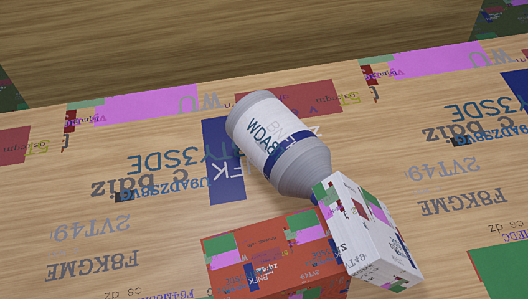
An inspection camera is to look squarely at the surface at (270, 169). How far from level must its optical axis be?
22°.
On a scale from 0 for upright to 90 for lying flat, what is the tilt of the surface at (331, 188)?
57°.
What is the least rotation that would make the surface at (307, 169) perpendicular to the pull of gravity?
39°.
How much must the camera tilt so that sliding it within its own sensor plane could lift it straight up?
53°.
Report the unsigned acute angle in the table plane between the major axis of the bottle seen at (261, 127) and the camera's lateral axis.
54°.
